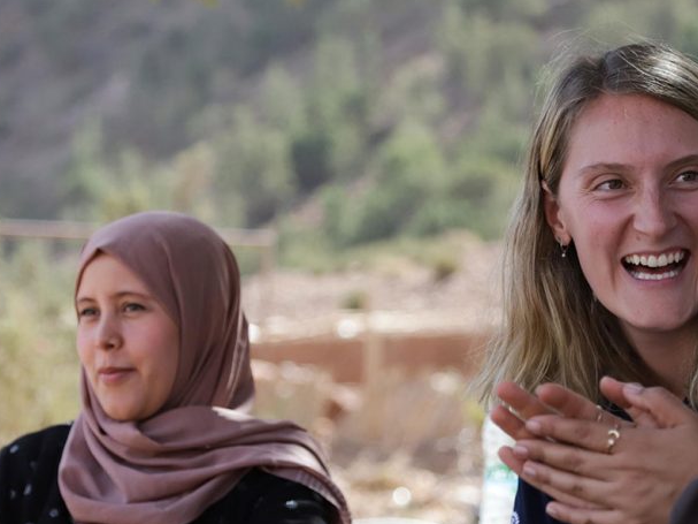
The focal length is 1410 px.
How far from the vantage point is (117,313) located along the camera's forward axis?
2684 millimetres

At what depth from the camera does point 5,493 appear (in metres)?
2.65

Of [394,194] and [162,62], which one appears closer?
[394,194]

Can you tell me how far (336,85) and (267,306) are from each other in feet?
55.5

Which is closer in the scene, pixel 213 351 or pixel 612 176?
pixel 612 176

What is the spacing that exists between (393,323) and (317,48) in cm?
1834

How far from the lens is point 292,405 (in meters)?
9.68

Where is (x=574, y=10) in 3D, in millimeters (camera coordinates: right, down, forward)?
(5003, -5564, 31393)

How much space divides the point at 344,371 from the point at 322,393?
2919 mm

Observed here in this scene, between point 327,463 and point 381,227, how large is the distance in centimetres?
2488

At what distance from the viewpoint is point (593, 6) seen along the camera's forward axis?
30.6 metres

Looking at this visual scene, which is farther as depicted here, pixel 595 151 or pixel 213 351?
pixel 213 351

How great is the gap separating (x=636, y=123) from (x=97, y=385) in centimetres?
118

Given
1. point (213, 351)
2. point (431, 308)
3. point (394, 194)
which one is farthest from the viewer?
point (394, 194)

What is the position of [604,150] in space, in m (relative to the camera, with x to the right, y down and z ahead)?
(0.37, -0.16, 2.05)

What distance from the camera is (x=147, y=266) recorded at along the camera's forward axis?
105 inches

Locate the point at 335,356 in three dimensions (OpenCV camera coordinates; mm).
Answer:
(-138, 941, 14088)

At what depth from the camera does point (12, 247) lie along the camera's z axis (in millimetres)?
24760

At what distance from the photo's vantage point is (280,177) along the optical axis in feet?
98.3

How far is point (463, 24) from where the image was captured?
3175 centimetres

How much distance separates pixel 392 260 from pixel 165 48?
44.3 feet

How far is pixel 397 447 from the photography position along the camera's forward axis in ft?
38.2

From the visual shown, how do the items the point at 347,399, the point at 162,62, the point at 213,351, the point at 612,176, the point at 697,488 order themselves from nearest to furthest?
1. the point at 697,488
2. the point at 612,176
3. the point at 213,351
4. the point at 347,399
5. the point at 162,62
